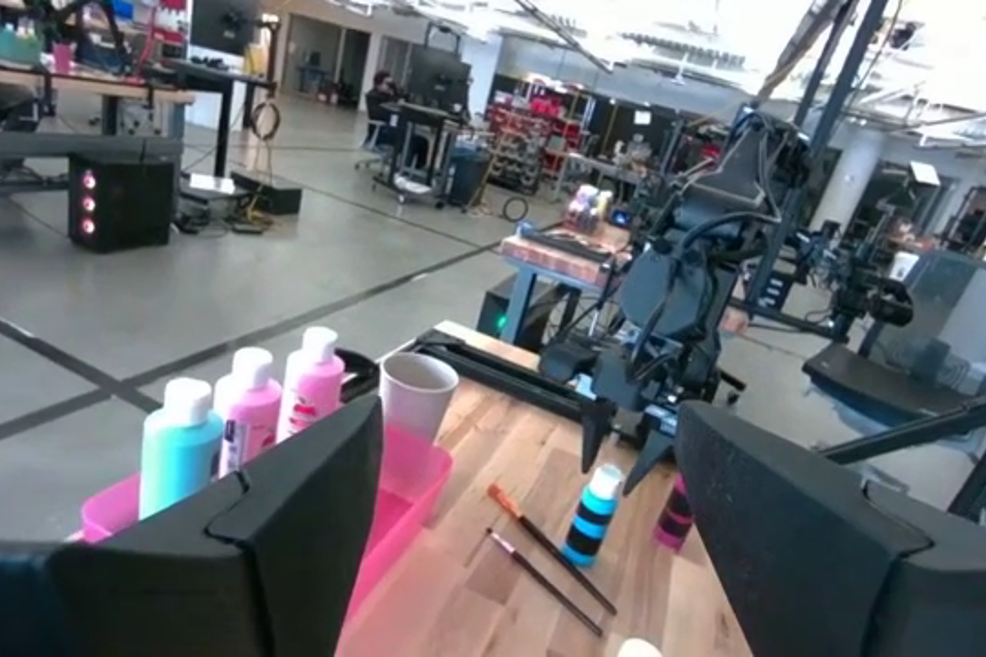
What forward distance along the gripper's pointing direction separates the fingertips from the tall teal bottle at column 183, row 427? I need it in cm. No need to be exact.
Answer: 24 centimeters along the approach axis.
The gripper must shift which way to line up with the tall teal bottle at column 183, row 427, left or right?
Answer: Left.
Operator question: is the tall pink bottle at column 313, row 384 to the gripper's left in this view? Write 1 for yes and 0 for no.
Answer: 1
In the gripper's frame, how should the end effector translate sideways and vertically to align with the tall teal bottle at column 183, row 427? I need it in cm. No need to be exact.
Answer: Shift 20 centimeters left and 13 centimeters down.
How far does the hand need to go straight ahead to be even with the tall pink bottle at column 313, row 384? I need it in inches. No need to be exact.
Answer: 14 inches along the approach axis.
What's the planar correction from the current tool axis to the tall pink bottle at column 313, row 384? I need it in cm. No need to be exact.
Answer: Move 15 centimeters left and 16 centimeters down.
